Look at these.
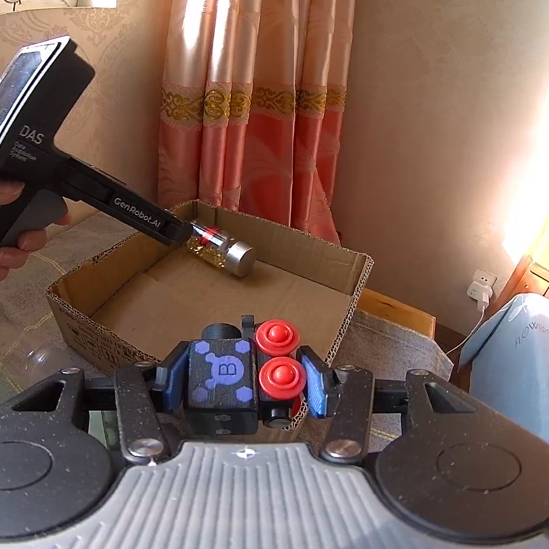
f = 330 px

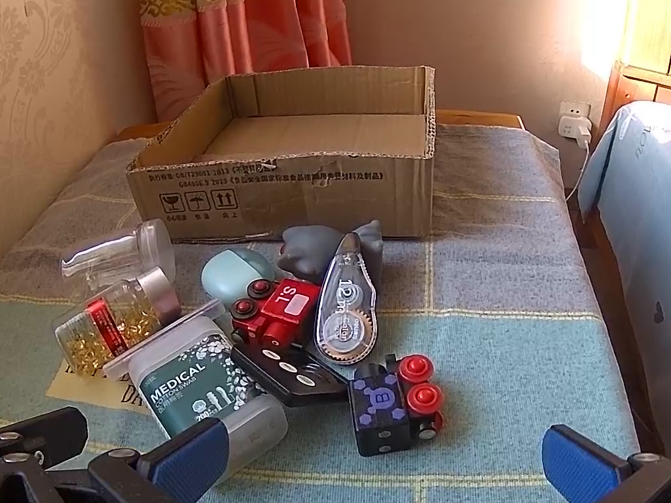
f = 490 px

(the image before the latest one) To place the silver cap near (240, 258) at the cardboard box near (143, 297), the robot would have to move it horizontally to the left in the image.
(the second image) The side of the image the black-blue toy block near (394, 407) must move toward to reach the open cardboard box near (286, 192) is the left.
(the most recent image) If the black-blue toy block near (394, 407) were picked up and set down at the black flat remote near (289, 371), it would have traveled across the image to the left.
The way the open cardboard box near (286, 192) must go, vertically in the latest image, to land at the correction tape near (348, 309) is down.
